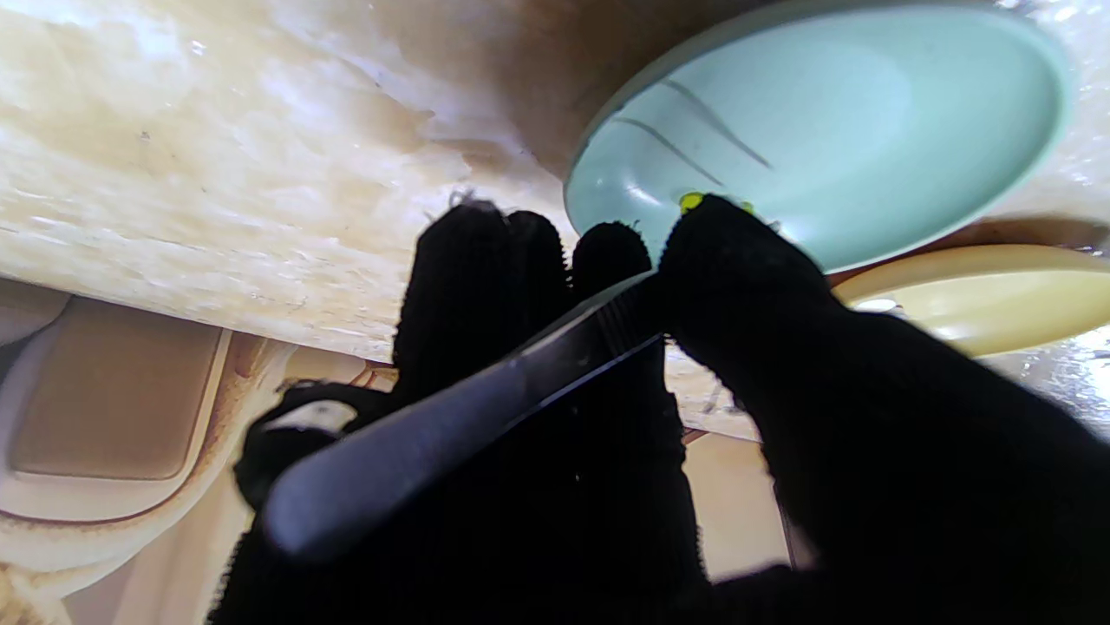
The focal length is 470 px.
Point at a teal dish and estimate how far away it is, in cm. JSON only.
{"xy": [857, 115], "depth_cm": 10.6}
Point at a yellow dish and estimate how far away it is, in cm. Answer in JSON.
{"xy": [1000, 298], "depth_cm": 18.1}
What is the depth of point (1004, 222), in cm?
15.2
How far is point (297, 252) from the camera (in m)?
0.223
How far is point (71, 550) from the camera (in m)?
0.244
